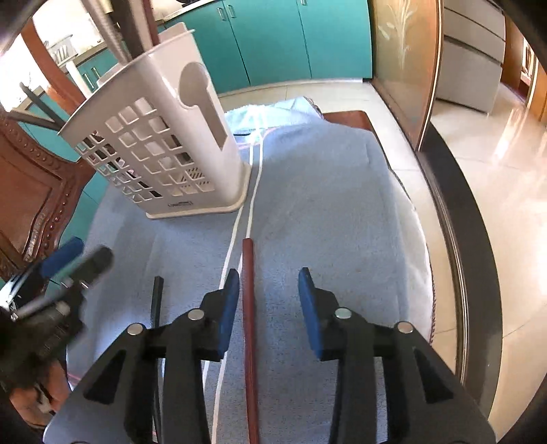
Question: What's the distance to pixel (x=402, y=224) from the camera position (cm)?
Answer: Around 15.6 cm.

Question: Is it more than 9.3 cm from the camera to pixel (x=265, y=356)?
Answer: yep

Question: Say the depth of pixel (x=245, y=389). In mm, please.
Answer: Roughly 116 mm.

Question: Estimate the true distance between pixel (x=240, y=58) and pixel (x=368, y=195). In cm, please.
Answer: I'd say 150.3 cm.

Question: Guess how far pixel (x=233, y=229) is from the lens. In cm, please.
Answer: 18.7 cm or so.

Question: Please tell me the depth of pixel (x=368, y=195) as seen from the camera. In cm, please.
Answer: That's 17.3 cm.

